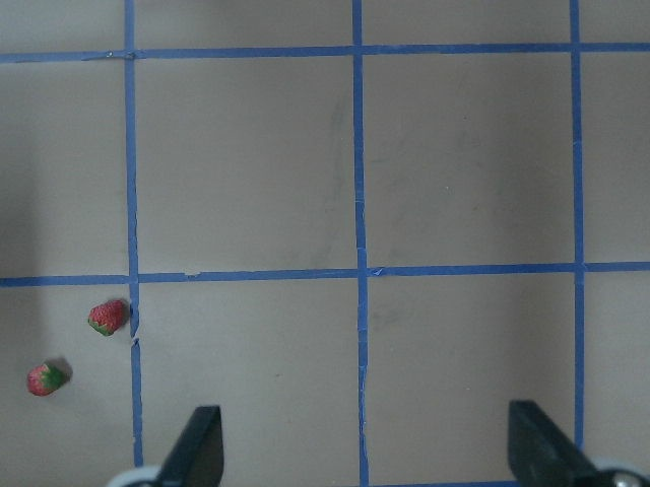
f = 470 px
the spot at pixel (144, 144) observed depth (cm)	50.0
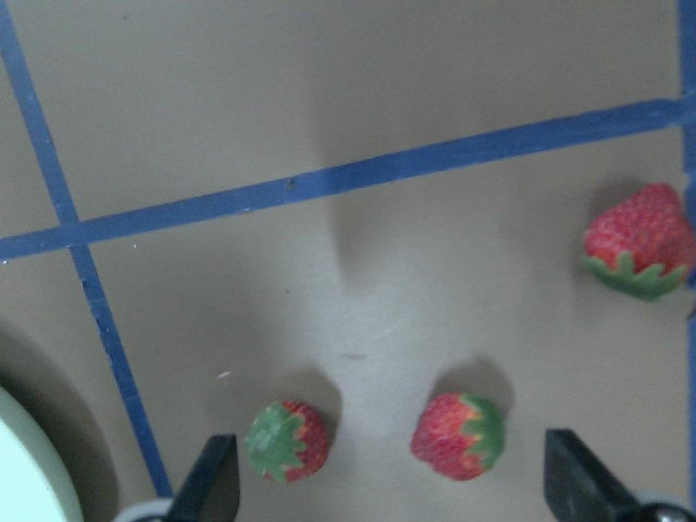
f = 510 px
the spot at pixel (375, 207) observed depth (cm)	18.9
